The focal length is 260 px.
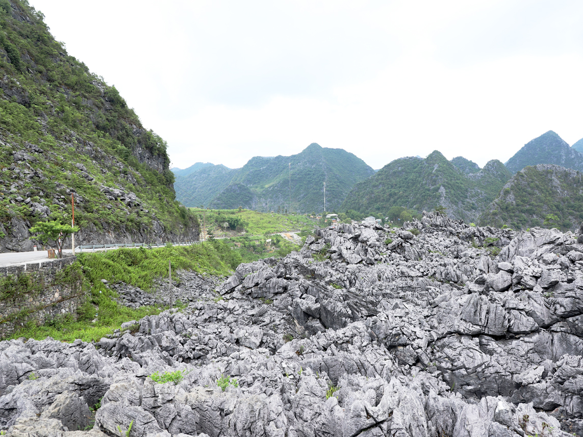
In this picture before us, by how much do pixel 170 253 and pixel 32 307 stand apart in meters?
16.5

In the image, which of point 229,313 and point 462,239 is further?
point 462,239

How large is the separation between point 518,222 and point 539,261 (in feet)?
260

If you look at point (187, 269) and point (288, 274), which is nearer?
point (288, 274)

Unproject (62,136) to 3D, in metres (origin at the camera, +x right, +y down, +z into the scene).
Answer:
(-32.66, -11.63, 37.30)

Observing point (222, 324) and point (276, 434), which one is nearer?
point (276, 434)

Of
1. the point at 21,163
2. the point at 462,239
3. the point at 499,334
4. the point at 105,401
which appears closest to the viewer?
the point at 105,401

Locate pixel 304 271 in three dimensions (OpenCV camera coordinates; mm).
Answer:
(1224, 4832, 23850)

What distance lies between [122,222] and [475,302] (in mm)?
36715

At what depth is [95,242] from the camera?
2839 centimetres

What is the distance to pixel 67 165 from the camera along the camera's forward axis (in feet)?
108

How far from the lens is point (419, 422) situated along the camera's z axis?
865 centimetres

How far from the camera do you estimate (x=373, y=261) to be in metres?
26.5

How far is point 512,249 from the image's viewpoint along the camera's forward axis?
78.1 feet

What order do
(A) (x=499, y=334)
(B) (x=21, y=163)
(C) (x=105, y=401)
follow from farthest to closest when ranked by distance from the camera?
(B) (x=21, y=163)
(A) (x=499, y=334)
(C) (x=105, y=401)

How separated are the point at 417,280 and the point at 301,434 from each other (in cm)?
1847

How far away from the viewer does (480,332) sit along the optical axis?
15.4 metres

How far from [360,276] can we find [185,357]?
15666mm

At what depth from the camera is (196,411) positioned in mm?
7992

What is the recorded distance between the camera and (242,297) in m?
21.6

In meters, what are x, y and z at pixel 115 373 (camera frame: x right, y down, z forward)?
(-6.96, 6.12, 10.29)

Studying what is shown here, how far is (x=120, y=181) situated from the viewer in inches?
1580

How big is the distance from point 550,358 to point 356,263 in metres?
14.6
